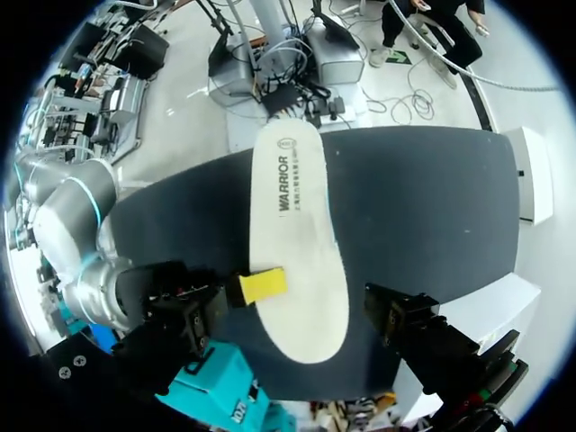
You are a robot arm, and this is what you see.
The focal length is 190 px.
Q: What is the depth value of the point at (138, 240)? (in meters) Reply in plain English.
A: Looking through the camera, the point at (138, 240) is about 0.384 meters away.
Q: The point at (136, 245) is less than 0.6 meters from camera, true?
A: yes
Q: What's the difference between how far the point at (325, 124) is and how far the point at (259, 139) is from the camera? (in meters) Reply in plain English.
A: From the camera, the point at (325, 124) is more distant than the point at (259, 139) by 0.706 meters.
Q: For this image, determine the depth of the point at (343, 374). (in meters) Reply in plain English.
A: The range from the camera to the point at (343, 374) is 0.345 meters.
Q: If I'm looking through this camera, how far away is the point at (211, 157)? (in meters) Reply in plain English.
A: The photo places the point at (211, 157) at a depth of 1.078 meters.
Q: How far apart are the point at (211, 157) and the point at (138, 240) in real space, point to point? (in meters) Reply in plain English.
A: The 3D distance between the point at (211, 157) and the point at (138, 240) comes to 0.837 meters.
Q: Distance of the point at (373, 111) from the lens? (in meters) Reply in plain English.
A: In camera coordinates, the point at (373, 111) has a depth of 0.915 meters.
